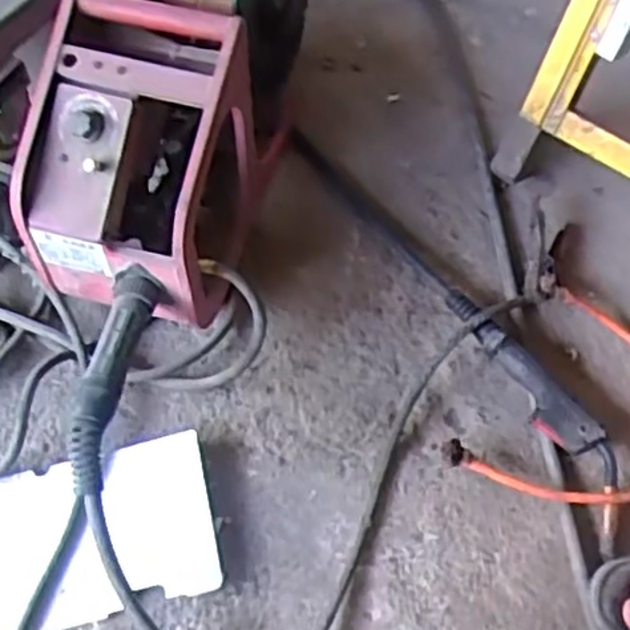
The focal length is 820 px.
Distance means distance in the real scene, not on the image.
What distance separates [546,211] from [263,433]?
479 mm

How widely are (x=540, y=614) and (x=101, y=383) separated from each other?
0.51m

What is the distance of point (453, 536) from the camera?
34.86 inches

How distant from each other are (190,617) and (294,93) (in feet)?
2.28

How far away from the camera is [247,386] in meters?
0.98

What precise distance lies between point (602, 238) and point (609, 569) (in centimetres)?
45.9

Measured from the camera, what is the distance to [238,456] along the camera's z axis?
36.79 inches

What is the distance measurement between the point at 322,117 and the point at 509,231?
31.3 centimetres

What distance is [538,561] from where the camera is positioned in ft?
2.86

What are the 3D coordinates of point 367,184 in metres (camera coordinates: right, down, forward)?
(0.072, -0.179, 1.130)

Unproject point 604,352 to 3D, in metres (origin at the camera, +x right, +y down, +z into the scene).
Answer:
(0.356, 0.047, 1.009)

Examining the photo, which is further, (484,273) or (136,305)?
(484,273)

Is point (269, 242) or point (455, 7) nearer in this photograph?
point (269, 242)

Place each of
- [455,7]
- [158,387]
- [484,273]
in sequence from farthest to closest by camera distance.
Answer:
[455,7]
[484,273]
[158,387]

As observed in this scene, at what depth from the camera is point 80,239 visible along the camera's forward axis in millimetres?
839

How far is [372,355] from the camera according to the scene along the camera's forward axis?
39.50 inches

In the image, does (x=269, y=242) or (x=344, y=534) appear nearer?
(x=344, y=534)

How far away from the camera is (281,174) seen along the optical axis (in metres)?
1.11

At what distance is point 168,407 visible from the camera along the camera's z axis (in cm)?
96.0

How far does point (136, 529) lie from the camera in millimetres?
864

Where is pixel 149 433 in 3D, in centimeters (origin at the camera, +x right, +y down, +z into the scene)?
(-19.0, 13.6, 94.7)

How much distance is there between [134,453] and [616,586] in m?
0.52

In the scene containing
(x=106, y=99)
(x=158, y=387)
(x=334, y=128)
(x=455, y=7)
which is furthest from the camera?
(x=455, y=7)
